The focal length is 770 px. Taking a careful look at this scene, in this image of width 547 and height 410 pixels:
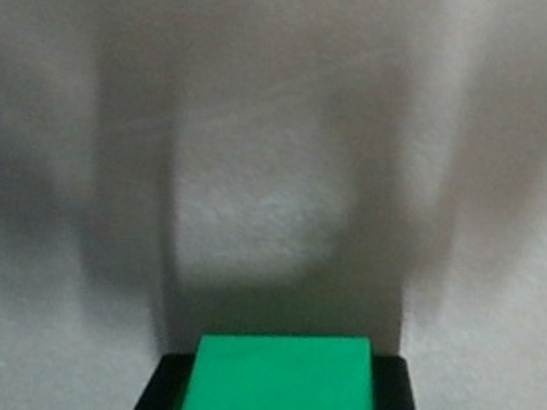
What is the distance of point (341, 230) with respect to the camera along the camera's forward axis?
0.16 metres

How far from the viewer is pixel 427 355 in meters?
0.17

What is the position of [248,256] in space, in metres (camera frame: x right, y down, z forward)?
(-0.005, 0.010, 0.160)

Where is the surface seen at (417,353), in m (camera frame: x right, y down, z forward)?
(0.031, 0.032, 0.166)

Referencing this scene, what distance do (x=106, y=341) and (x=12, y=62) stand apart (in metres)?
0.06

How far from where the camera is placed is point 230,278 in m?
0.16

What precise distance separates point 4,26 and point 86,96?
19 millimetres

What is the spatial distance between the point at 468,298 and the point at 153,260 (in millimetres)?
66

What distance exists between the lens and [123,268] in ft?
0.53

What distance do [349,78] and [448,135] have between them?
0.02 meters

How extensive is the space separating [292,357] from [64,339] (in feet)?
0.18

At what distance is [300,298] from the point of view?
0.534 ft

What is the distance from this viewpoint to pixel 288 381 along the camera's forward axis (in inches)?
5.51

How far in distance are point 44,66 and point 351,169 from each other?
0.06 m

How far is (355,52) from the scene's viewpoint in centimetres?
14.3

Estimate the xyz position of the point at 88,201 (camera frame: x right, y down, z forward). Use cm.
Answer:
(-3.7, -0.1, 15.8)

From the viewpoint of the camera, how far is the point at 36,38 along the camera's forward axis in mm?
146

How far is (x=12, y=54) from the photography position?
0.15 m
